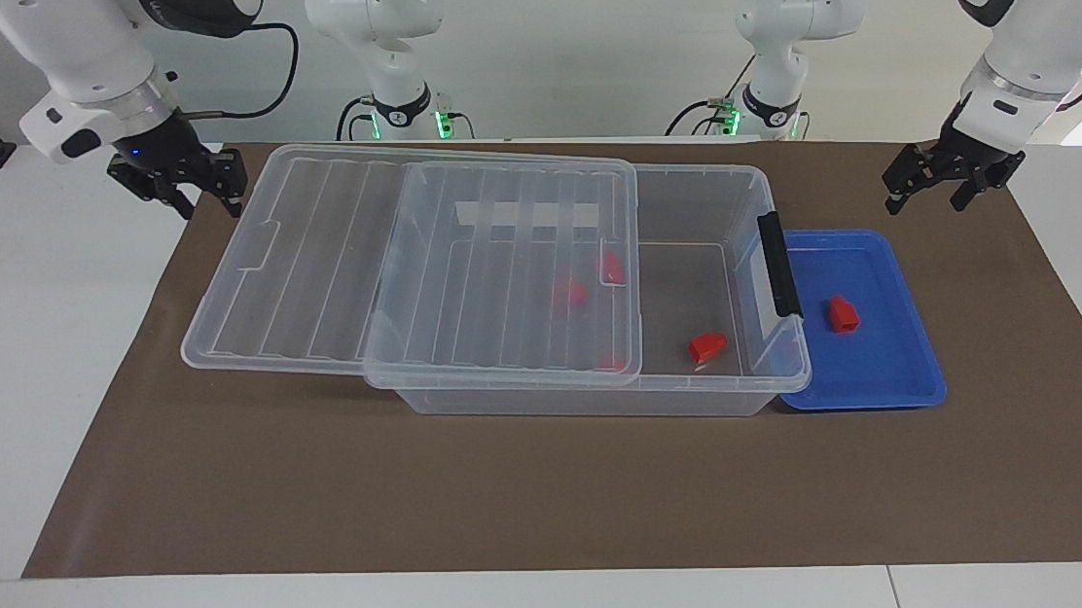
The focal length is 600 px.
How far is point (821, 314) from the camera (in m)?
1.008
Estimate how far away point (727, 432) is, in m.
0.898
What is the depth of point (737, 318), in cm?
100.7
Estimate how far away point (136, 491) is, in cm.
82.9
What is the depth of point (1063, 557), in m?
0.807
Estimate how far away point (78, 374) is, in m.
0.926
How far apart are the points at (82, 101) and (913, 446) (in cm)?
109.3
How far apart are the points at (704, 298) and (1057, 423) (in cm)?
56.3
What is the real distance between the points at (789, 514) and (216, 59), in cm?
190.9
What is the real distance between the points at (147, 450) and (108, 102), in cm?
55.3
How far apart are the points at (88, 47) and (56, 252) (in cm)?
73.6
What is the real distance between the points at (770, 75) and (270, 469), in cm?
113.6
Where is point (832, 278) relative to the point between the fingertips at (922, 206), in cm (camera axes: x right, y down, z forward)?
-0.1, 10.3, 28.5
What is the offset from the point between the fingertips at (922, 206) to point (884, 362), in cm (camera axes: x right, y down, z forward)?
4.7, 23.5, 19.3
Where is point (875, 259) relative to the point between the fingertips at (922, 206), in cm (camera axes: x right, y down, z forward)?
8.2, 6.8, 29.9
